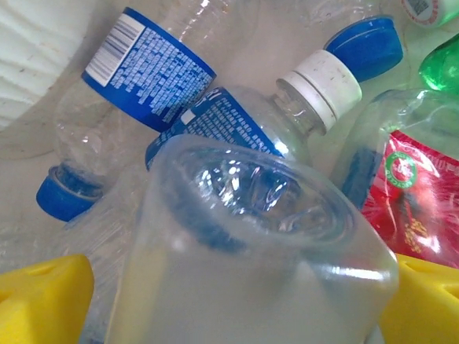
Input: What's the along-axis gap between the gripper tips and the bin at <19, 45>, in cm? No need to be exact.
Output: 7 centimeters more.
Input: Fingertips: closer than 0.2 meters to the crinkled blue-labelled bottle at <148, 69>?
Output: yes
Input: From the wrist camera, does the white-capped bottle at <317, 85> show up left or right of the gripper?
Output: Right!
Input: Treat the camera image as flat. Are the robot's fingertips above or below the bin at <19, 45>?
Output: In the camera image, the robot's fingertips are below the bin at <19, 45>.
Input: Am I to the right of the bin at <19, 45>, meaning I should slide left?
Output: yes
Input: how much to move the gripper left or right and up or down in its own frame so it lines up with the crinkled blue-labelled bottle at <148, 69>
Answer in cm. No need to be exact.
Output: It's 4 centimeters to the left and 5 centimeters up.
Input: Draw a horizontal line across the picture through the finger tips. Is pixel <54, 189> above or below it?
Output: Pixel <54, 189> appears above the finger tips in the picture.
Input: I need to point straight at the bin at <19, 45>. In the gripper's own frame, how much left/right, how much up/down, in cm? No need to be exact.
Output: The sideways and vertical offset from the gripper's axis to the bin at <19, 45> is 9 centimeters to the left and 6 centimeters up.
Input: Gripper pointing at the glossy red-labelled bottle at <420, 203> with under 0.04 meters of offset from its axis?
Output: no
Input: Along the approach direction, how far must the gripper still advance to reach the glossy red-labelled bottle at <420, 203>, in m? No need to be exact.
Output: 0.02 meters more.
